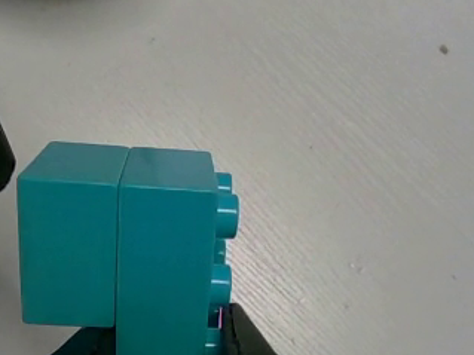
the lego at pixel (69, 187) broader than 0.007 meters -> yep
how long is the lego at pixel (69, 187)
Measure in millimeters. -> 40 millimeters
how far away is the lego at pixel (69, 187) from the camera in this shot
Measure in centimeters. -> 11.0 centimeters
